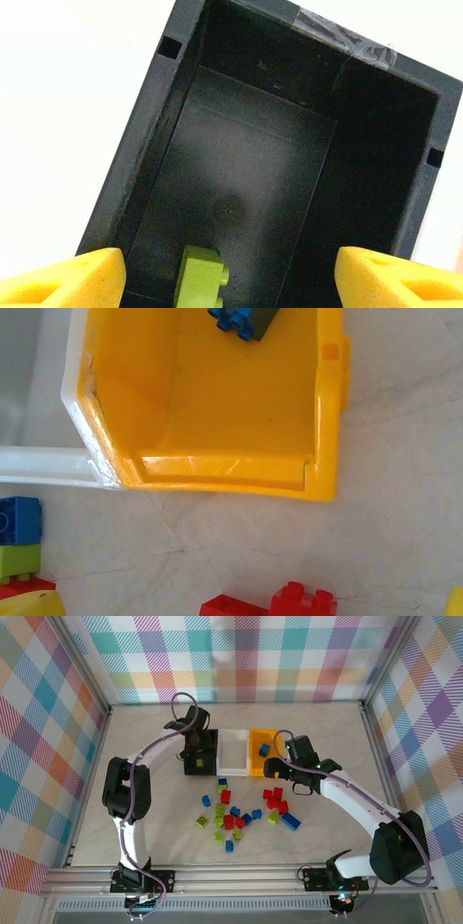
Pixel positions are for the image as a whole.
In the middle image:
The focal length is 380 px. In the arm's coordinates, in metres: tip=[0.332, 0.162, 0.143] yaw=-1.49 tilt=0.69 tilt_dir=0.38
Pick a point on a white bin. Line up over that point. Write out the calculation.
White bin: pixel (28, 465)
Where the gripper would land: (308, 569)
Gap right in the picture ≈ -0.163 m
Gap up in the picture ≈ 0.063 m
Picture right, in the arm's axes = (cos(yaw), sin(yaw)) = (cos(-1.49), sin(-1.49)) = (0.081, -0.997)
Picture up, in the arm's axes = (-sin(yaw), cos(yaw)) = (0.997, 0.081)
Move = gap right × picture right + gap up × picture up = -0.163 × (0.081, -0.997) + 0.063 × (0.997, 0.081) = (0.050, 0.168) m
Target = tip + move = (0.332, 0.162) + (0.050, 0.168) = (0.382, 0.330) m
Distance to move = √(0.050² + 0.168²) = 0.175 m
Already lined up (within 0.02 m)? 0.175 ≥ 0.02, so no
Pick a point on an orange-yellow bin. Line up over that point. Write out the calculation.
Orange-yellow bin: pixel (329, 377)
Where the gripper would land: (308, 569)
Gap right in the picture ≈ 0.020 m
Gap up in the picture ≈ 0.080 m
Picture right, in the arm's axes = (cos(yaw), sin(yaw)) = (cos(-1.49), sin(-1.49)) = (0.081, -0.997)
Picture up, in the arm's axes = (-sin(yaw), cos(yaw)) = (0.997, 0.081)
Move = gap right × picture right + gap up × picture up = 0.020 × (0.081, -0.997) + 0.080 × (0.997, 0.081) = (0.081, -0.013) m
Target = tip + move = (0.332, 0.162) + (0.081, -0.013) = (0.413, 0.149) m
Distance to move = √(0.081² + (-0.013)²) = 0.082 m
Already lined up (within 0.02 m)? 0.082 ≥ 0.02, so no
